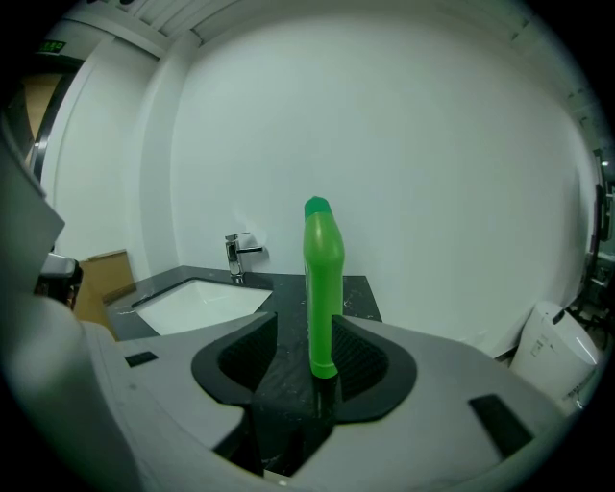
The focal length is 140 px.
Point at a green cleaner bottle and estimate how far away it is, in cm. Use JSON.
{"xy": [323, 245], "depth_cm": 13.0}
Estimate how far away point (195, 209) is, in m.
0.616
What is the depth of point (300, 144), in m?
0.461
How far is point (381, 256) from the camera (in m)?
0.470
